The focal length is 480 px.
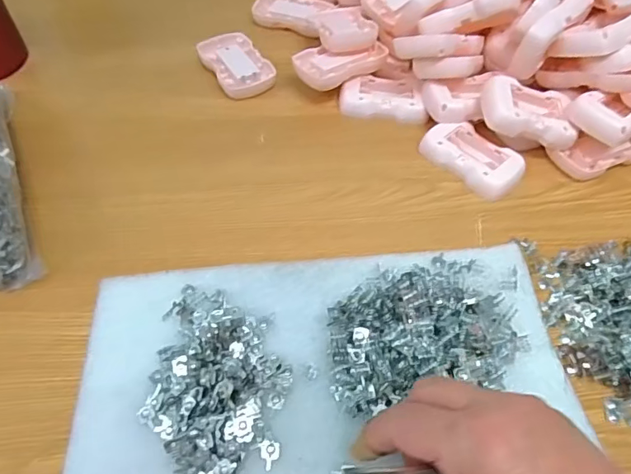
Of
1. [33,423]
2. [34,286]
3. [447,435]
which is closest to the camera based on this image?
[447,435]

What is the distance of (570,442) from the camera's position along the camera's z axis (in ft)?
0.671

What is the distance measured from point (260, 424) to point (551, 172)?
0.337m

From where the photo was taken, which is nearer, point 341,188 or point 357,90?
point 341,188

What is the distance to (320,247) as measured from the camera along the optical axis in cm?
37.3

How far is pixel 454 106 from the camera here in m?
0.432

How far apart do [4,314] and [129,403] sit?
12.1 centimetres

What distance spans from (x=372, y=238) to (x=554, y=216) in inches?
6.20

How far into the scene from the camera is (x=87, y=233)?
36.9cm

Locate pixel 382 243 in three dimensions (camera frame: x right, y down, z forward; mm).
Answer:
(53, 5, 378)

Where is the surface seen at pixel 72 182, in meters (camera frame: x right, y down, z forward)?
(-0.206, -0.047, 0.408)

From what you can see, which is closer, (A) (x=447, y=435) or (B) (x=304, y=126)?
(A) (x=447, y=435)

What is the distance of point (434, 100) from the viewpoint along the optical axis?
1.428ft

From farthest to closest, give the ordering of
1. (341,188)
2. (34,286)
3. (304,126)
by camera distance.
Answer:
(304,126)
(341,188)
(34,286)

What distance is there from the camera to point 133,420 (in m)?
0.280

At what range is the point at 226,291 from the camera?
33.3 cm

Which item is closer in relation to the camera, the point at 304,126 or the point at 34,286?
the point at 34,286

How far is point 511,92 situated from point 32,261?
0.403 metres

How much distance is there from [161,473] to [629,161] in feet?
1.492

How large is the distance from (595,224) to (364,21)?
290mm

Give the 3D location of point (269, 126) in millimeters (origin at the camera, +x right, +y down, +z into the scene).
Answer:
(-43, -103, 451)

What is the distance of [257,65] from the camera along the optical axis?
485mm

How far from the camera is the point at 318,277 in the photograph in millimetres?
345
